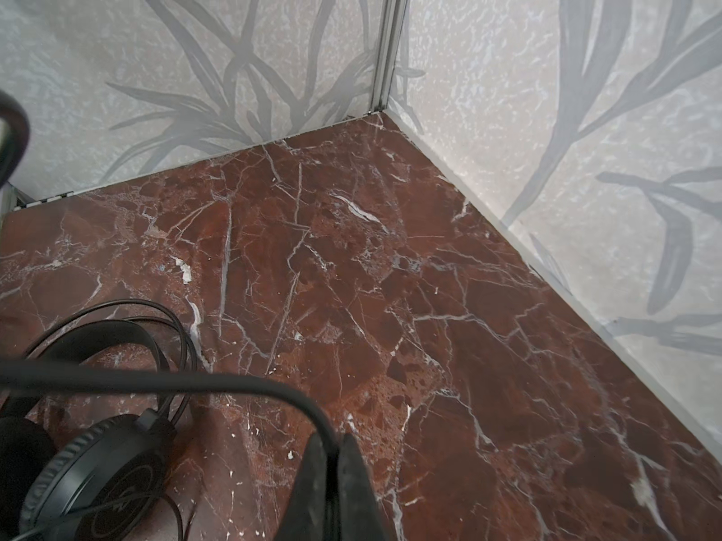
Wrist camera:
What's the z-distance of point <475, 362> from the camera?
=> Around 399 mm.
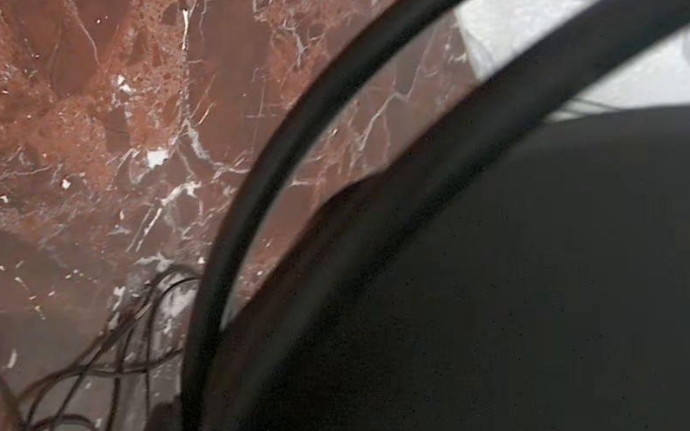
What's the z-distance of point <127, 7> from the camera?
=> Around 344 mm.
